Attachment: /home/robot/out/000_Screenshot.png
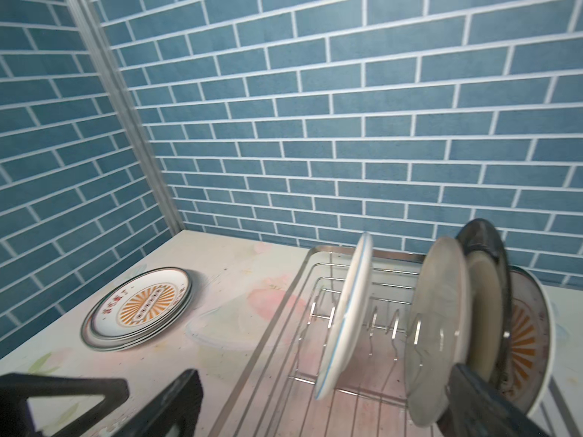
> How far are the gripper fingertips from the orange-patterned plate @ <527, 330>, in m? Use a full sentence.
Right now, the orange-patterned plate @ <527, 330> is 0.275 metres from the gripper tips.
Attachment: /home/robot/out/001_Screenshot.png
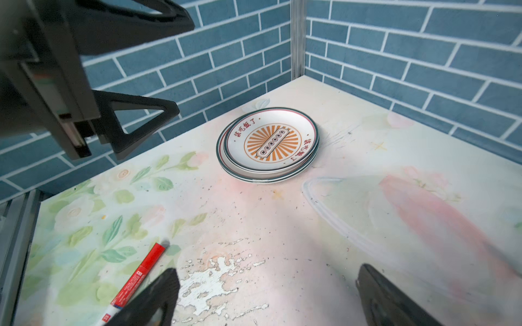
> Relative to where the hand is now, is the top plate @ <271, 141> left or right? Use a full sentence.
The lateral correction needed for the top plate @ <271, 141> is to the right.
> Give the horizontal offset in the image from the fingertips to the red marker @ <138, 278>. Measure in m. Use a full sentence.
The side offset from the fingertips to the red marker @ <138, 278> works out to 0.167 metres left.
